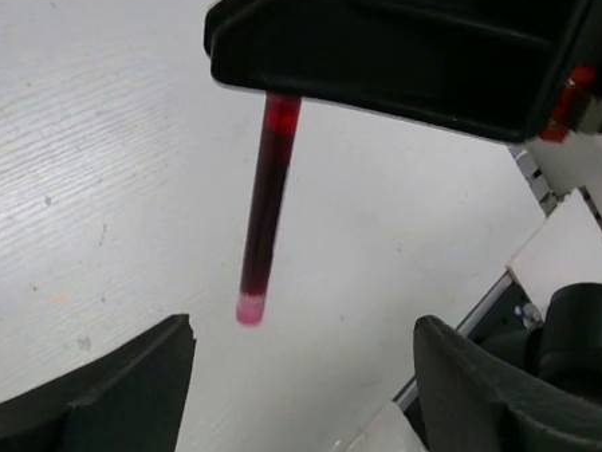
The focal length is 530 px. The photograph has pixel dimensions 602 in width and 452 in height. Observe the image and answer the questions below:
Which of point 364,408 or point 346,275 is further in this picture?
point 346,275

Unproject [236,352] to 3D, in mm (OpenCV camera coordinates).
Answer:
(-41, 81, 333)

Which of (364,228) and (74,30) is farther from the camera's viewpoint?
(364,228)

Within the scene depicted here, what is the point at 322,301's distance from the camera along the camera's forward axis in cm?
38.0

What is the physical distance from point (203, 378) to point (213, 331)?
30 millimetres

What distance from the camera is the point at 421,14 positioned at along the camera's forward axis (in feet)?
0.404

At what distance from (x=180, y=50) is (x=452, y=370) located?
0.338m

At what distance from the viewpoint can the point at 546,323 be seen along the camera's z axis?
365mm

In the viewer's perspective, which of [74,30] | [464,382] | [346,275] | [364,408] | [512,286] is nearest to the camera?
[464,382]

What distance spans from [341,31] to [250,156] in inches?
10.42

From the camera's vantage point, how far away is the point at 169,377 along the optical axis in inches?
5.06

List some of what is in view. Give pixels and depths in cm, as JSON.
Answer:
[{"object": "pen", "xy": [268, 193], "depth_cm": 15.5}]

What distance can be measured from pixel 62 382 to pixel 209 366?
234 mm

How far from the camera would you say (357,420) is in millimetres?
364

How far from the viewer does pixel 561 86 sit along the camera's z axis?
126mm

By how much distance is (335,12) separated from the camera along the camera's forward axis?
123 mm

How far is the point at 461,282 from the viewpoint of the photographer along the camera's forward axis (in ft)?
1.528

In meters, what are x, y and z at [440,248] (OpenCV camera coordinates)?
(0.125, 0.021, 0.465)
